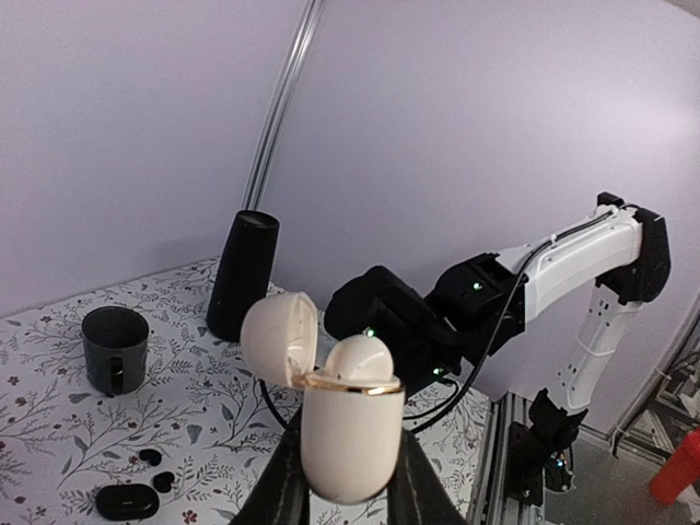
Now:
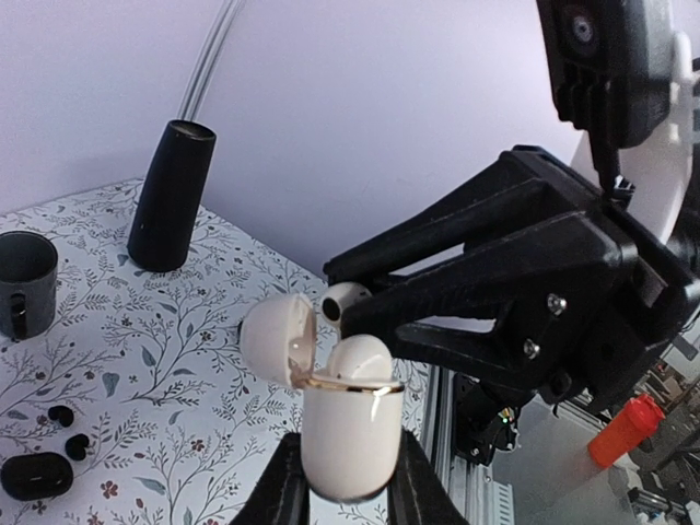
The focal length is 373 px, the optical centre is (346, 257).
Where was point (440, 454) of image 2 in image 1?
[493, 497]
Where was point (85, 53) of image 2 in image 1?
[157, 152]
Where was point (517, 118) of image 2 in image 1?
[548, 176]
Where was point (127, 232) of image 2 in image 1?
[205, 307]
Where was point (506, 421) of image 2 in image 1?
[562, 464]
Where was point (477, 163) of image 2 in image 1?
[516, 223]
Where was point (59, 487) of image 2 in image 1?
[146, 512]
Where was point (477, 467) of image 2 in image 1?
[529, 508]
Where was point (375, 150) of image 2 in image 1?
[423, 222]
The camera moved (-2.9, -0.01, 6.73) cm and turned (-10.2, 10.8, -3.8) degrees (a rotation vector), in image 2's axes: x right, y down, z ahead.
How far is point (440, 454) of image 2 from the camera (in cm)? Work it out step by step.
Same point in image 1: (493, 497)
Lens distortion: too large to triangulate
Depth by eye ≈ 45.7 cm
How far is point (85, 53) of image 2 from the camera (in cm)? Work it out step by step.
Same point in image 1: (157, 152)
Lens distortion: too large to triangulate
Depth by eye ≈ 41.1 cm
